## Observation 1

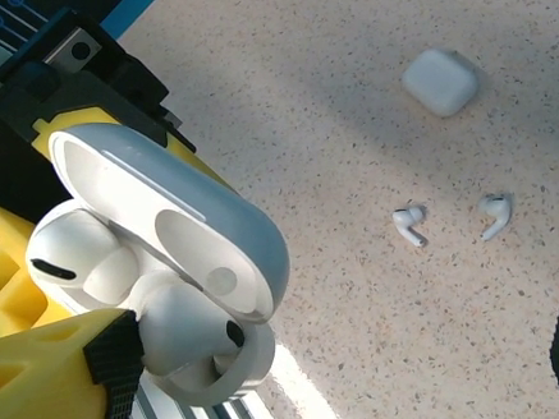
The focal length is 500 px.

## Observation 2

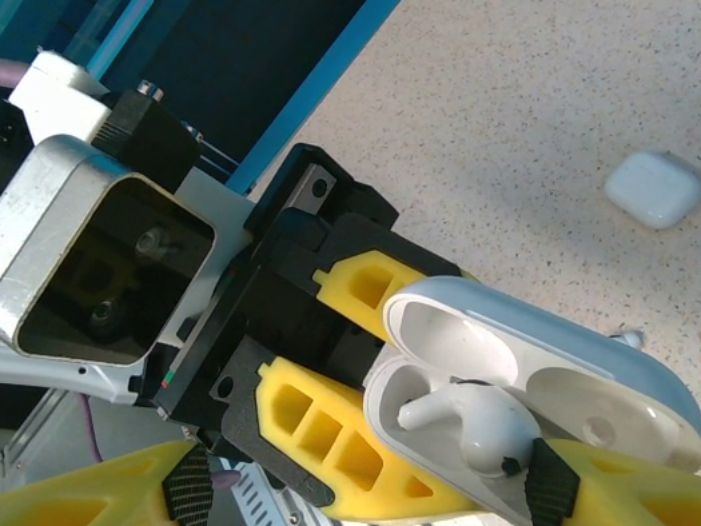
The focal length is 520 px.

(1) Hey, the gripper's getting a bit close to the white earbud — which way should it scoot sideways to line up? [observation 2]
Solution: Right.
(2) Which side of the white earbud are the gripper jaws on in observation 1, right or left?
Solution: Left.
